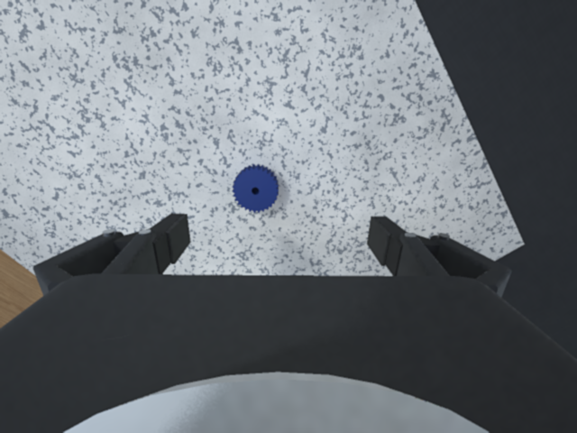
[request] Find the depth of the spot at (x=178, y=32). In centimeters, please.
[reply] 19.7 centimeters
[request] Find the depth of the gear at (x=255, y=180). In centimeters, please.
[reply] 21.9 centimeters
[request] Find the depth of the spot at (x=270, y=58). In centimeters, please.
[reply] 20.5 centimeters
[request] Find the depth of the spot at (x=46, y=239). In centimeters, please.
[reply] 25.4 centimeters
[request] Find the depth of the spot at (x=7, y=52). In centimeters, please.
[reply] 19.8 centimeters
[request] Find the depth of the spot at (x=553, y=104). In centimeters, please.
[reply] 22.5 centimeters
